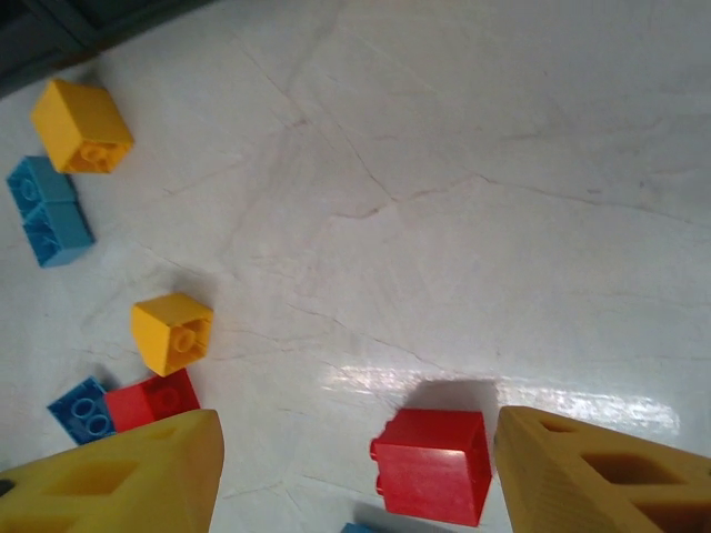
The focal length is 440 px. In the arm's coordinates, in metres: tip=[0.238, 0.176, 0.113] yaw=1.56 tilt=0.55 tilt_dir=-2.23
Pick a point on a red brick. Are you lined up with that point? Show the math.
Red brick: at (432, 464)
Spot straight below the gripper: (464, 320)
Offset right in the image ≈ -0.004 m
Offset up in the image ≈ -0.050 m
Image right, in the arm's axes = (cos(yaw), sin(yaw)) = (cos(1.56), sin(1.56)) = (0.011, 1.000)
Image up, in the arm's axes = (-sin(yaw), cos(yaw)) = (-1.000, 0.011)
Move = offset right × image right + offset up × image up = -0.004 × (0.011, 1.000) + (-0.050) × (-1.000, 0.011) = (0.050, -0.005) m
New position = tip + move = (0.238, 0.176) + (0.050, -0.005) = (0.288, 0.171) m
Length of the move = √(0.050² + (-0.005)²) = 0.050 m
Lined up (within 0.02 m)? 0.050 ≥ 0.02, so no
